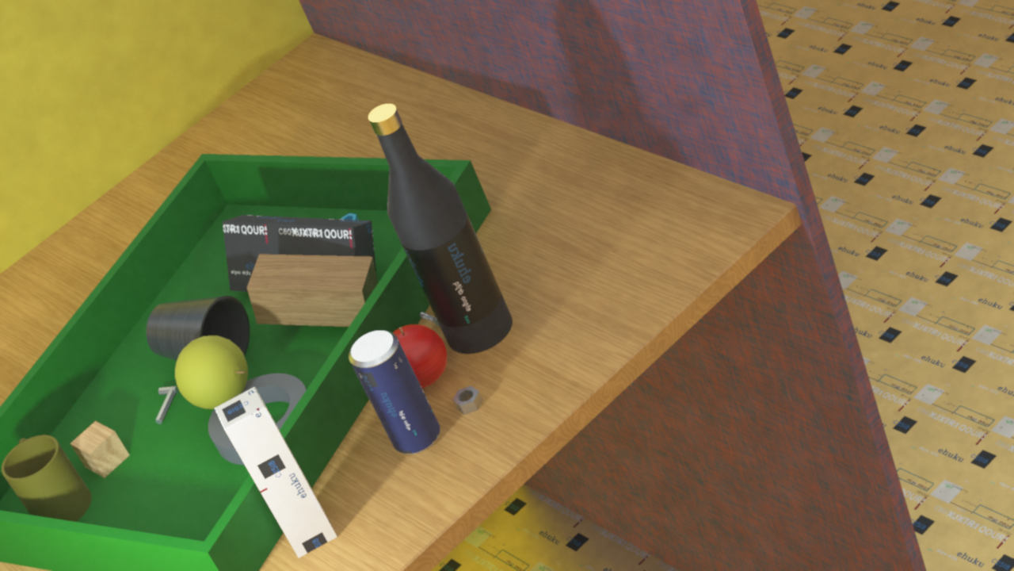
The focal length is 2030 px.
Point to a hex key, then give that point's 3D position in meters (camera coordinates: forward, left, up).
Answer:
[166,402], at (2.292, 0.384, -0.132)

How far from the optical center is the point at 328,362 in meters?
2.143

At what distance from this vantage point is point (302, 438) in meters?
2.096

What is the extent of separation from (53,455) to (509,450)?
1.704 ft

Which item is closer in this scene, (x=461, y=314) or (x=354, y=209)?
(x=461, y=314)

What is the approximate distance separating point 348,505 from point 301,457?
71mm

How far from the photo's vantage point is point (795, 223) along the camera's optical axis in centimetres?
221.8

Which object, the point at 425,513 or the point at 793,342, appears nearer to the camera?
the point at 425,513

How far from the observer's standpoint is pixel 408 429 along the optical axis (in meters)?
2.076

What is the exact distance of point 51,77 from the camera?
260.2 cm

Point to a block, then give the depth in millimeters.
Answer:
[100,449], 2223 millimeters

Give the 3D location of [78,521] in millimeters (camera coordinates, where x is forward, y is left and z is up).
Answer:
(2195, 463, -255)

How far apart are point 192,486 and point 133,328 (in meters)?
0.328

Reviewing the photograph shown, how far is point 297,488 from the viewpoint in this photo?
1.996m

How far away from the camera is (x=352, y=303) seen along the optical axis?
7.361 ft

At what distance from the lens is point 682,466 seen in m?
2.878

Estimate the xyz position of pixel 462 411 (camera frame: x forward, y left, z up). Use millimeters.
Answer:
(2122, 47, -131)

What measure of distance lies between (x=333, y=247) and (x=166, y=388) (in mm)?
249

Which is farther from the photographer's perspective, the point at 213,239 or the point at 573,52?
the point at 213,239
